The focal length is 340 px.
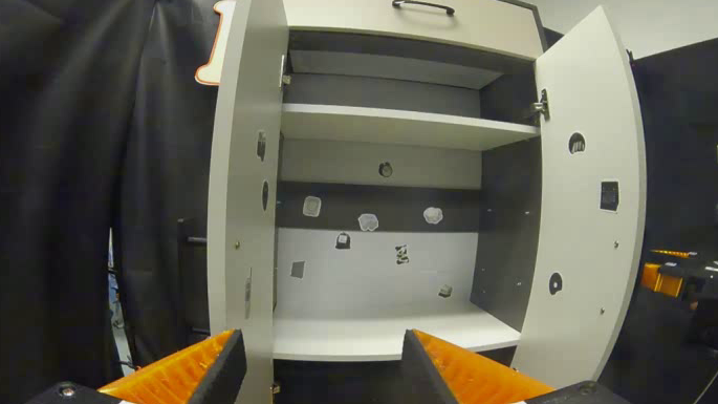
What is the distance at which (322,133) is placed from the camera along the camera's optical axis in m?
0.659

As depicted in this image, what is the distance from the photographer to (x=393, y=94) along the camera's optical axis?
755 millimetres

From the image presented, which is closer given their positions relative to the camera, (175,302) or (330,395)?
(330,395)

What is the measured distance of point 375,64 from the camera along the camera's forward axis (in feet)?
2.150

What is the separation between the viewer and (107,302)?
0.618m

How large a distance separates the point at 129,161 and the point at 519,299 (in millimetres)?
941

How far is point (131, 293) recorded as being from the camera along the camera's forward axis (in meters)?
0.683

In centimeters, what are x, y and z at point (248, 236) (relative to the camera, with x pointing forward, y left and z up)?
(30.5, 10.4, -3.8)

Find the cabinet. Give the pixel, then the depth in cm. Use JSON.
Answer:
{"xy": [391, 205], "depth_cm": 75.8}

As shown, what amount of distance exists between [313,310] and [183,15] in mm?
957

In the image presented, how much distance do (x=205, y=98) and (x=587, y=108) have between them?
2.713 feet

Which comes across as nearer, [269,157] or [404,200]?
[269,157]

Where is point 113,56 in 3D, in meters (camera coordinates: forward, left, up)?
(0.561, 0.572, 0.390)

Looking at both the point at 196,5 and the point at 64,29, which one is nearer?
the point at 64,29

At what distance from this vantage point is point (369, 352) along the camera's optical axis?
20.05 inches

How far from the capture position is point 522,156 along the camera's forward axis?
612 mm

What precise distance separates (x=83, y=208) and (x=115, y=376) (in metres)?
0.516

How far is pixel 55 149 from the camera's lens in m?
0.421
